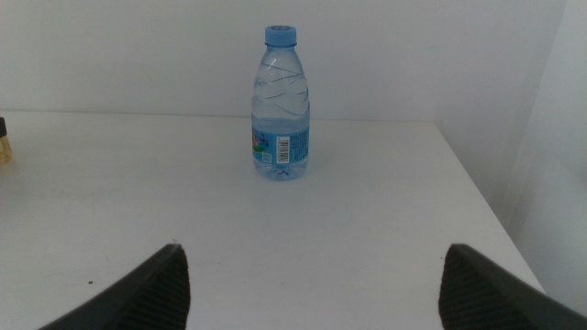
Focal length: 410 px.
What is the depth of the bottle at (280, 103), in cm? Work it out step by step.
True size ~ 16.6 cm
Opposite edges: (280, 26), (280, 180)
Size in the image = 180 - 26 = 154 px
Depth = focal length * true size / size in the image = 410 * 16.6 / 154 = 44.2 cm
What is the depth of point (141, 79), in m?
0.611
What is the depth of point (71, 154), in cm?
52.0
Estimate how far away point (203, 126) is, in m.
0.609
